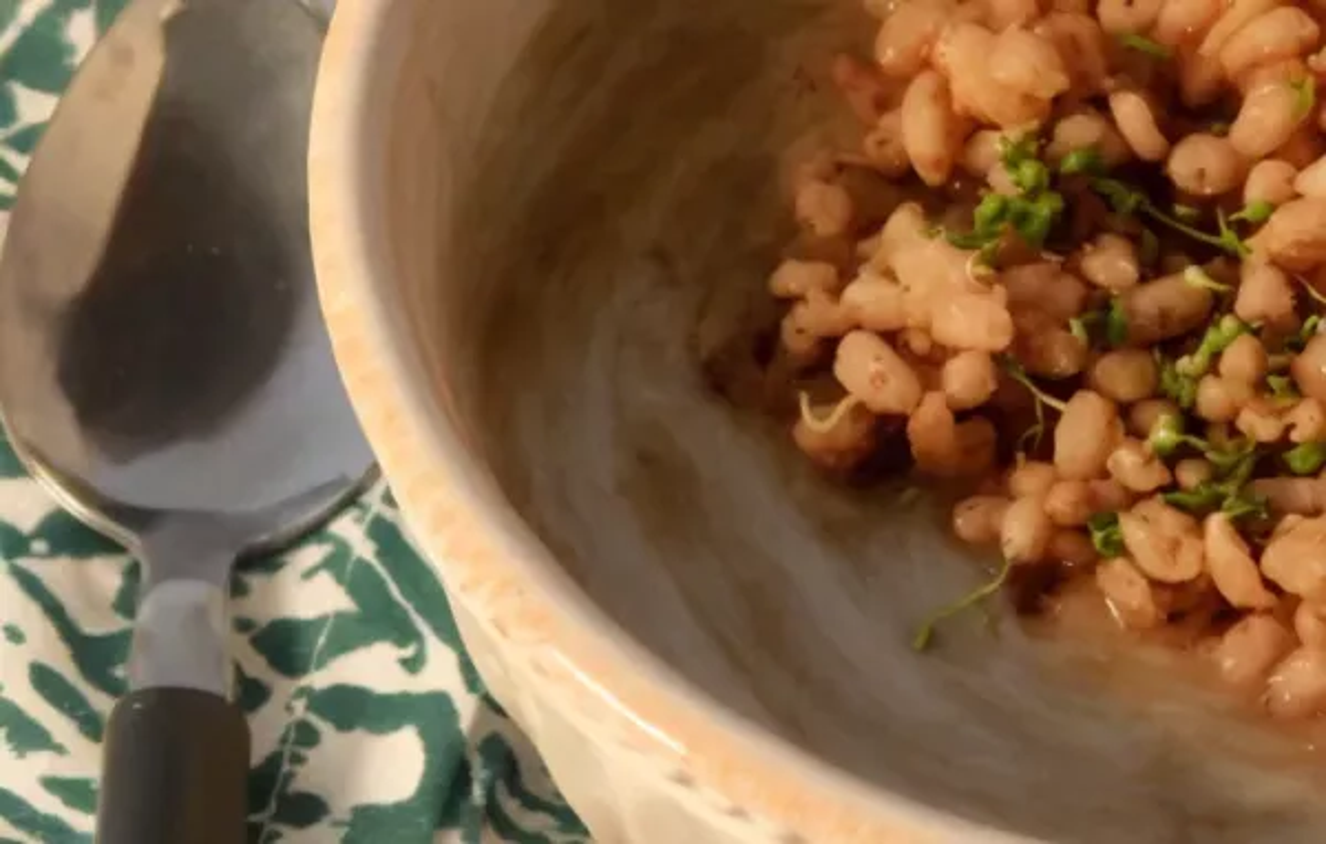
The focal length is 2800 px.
physical length of the white bean at (1234, 566): 12 millimeters
the green herb sprig at (960, 606) end-to-end length: 15 millimeters
spatial distance the green herb sprig at (960, 606) to the white bean at (1234, 566): 38 millimeters
